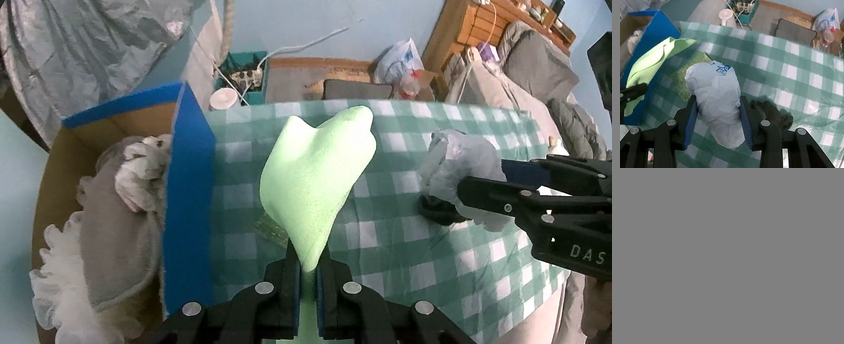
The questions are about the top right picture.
The crumpled white plastic bag at (715, 91) has a width of 3.9 cm.
Checking the crumpled white plastic bag at (715, 91) against the dark cloth at (772, 113), the farther from the camera turns out to be the dark cloth.
The crumpled white plastic bag at (715, 91) lies at a distance from the dark cloth at (772, 113) of about 14.0 cm.
